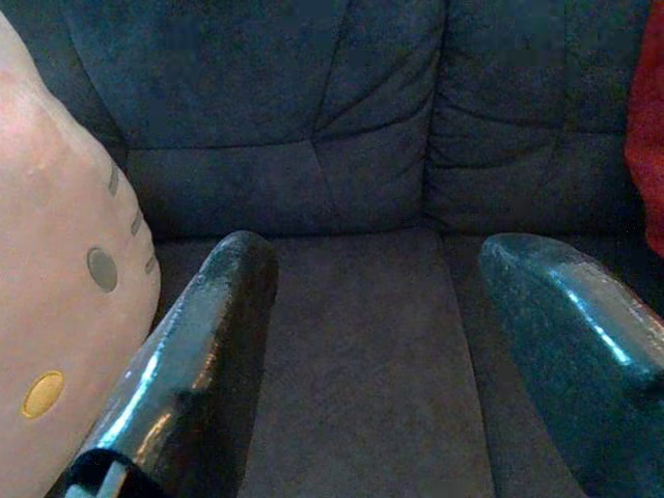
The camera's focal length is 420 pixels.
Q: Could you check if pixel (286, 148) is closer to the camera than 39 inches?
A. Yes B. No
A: A
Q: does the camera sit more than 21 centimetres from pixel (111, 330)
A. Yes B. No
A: A
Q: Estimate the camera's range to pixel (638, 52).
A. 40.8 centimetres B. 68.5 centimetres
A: A
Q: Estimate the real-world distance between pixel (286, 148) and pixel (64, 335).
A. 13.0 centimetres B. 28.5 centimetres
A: B
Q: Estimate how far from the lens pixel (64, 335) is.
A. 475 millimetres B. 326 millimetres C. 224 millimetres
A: B
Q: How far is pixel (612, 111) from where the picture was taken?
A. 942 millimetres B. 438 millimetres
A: B
